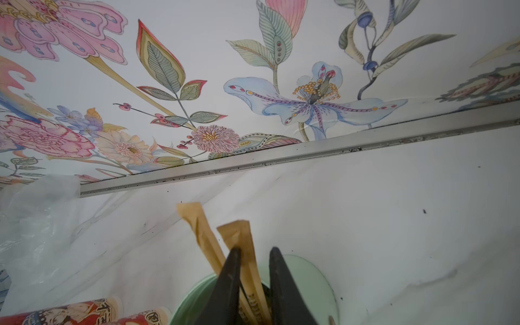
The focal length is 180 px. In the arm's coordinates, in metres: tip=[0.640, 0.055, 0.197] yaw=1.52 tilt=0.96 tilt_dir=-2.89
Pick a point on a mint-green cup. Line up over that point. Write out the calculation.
Mint-green cup: pixel (317, 292)
Where the gripper would land: (255, 259)
Gap right in the image: about 0.008 m
Gap up in the image: about -0.042 m
Image right, in the arm's axes = (cos(yaw), sin(yaw)) = (cos(1.52), sin(1.52)) = (0.051, 0.999)
Image up, in the arm's axes = (-sin(yaw), cos(yaw)) = (-0.999, 0.051)
Move = gap right * image right + gap up * image up = 0.008 * (0.051, 0.999) + (-0.042) * (-0.999, 0.051) = (0.042, 0.006) m
Goal = tip + move = (0.640, 0.055) + (0.042, 0.006) = (0.682, 0.061) m
Length of the move = sqrt(0.042^2 + 0.006^2) = 0.042 m
Lined up to begin with (within 0.02 m)? 0.042 >= 0.02, so no
